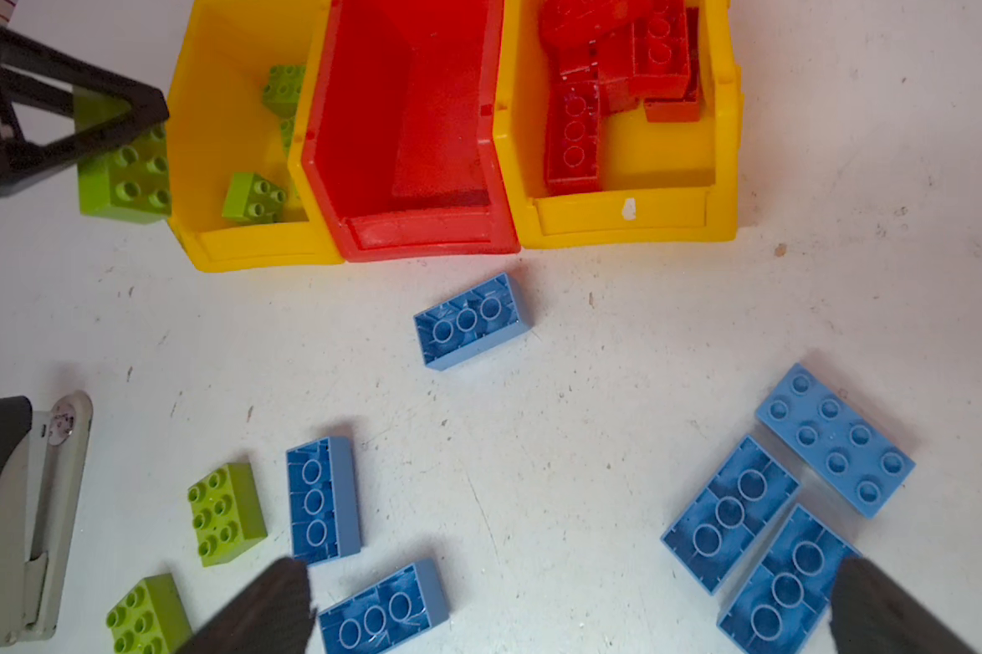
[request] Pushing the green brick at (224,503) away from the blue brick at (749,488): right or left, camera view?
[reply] Left.
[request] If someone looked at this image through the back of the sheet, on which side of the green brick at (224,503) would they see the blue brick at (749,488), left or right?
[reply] Left.
